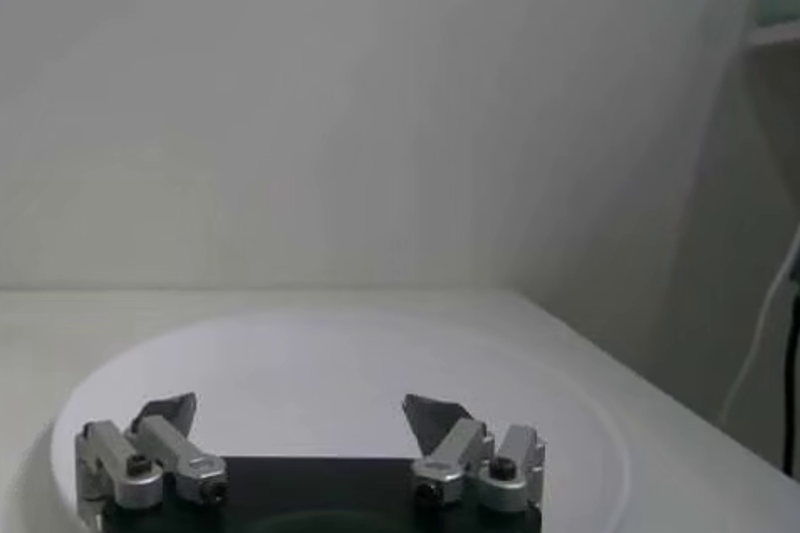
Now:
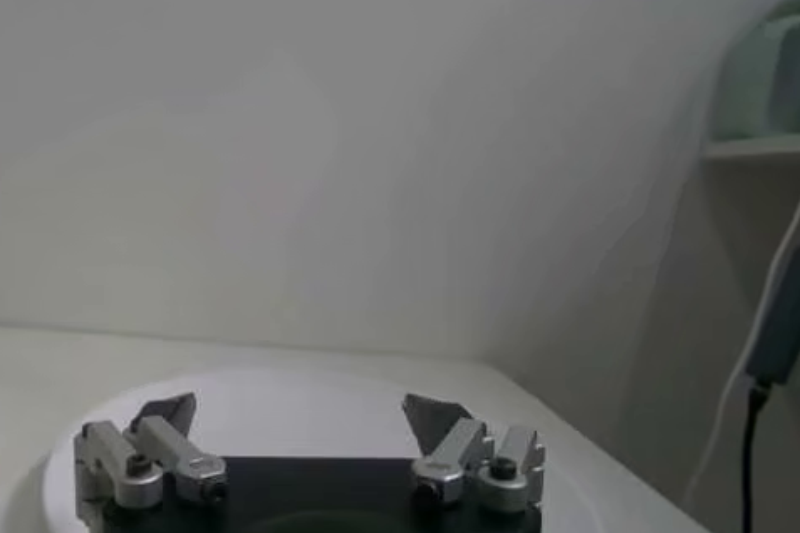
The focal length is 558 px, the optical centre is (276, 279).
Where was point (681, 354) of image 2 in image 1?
[719, 265]
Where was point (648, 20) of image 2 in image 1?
out of view
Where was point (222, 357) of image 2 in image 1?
[237, 304]
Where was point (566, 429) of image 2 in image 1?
[593, 352]
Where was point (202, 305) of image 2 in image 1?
[214, 254]
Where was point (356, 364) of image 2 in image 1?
[375, 301]
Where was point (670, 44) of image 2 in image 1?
out of view
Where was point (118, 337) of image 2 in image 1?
[134, 292]
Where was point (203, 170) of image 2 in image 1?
[202, 113]
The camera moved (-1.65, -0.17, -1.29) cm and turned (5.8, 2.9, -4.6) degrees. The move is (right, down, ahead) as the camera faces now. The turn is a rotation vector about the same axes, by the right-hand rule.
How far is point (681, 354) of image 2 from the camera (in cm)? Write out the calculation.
Match in image 1: (719, 265)
Lens distortion: small
Without the rotation = (719, 265) rotated by (-5.8, -2.9, 4.6) degrees = (675, 354)
Shift in x = 675 − 681 = -6 px, too small to triangulate
Depth ≈ 70.1 cm
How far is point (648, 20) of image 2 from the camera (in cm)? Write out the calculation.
Match in image 1: out of view, so can't triangulate
Depth ≈ 62.8 cm
